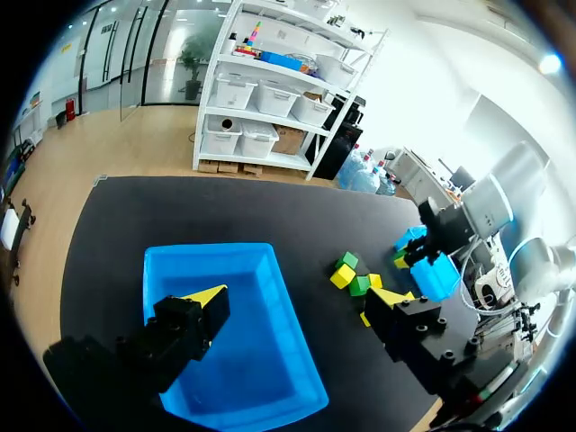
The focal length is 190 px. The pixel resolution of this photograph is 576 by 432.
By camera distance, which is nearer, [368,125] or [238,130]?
[238,130]

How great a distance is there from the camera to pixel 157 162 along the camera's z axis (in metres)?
1.261

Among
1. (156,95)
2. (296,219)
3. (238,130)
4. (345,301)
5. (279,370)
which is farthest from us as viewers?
(156,95)

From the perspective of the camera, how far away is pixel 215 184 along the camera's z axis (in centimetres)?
37.9

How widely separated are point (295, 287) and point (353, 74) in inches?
62.24

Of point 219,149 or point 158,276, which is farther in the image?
point 219,149

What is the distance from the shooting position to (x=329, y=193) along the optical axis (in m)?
0.531

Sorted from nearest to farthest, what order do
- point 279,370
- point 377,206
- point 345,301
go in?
1. point 279,370
2. point 345,301
3. point 377,206

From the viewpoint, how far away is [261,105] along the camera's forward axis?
1202 mm

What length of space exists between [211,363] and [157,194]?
1.025ft

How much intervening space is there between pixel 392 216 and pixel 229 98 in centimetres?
126.2

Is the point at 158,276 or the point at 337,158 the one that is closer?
the point at 158,276

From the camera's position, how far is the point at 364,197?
61.2 cm

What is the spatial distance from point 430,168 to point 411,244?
2811 millimetres

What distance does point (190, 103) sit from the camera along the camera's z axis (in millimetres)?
2183

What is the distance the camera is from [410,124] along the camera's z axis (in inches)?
94.76

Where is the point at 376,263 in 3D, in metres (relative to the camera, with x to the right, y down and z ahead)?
(0.192, 0.104, 0.420)

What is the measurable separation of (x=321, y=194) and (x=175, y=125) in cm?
219.4

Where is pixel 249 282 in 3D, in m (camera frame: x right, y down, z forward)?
(-0.072, 0.096, 0.275)

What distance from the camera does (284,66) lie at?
100.2cm

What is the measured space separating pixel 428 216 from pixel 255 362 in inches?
14.56

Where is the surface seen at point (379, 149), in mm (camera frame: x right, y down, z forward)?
(1302, -1106, 2648)

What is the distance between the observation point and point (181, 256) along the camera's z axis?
198 mm
